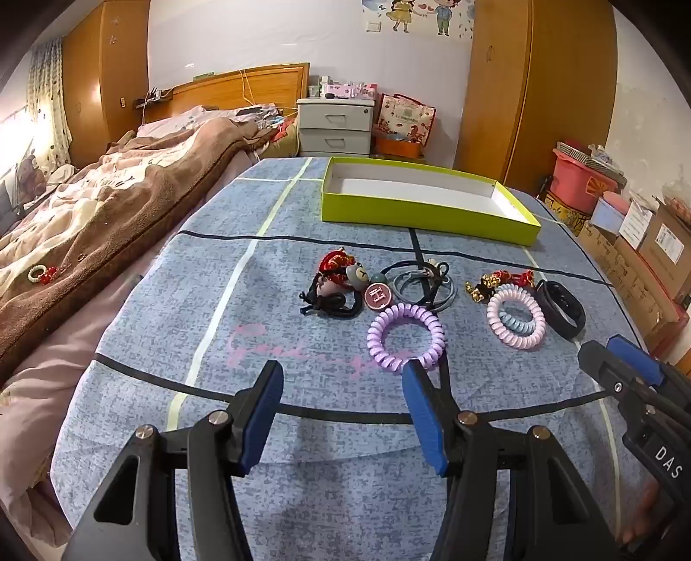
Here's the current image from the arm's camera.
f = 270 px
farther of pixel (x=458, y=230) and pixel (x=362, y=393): Pixel (x=458, y=230)
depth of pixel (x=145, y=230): 408 mm
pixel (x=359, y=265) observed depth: 206 mm
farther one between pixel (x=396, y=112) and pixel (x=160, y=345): Pixel (x=396, y=112)
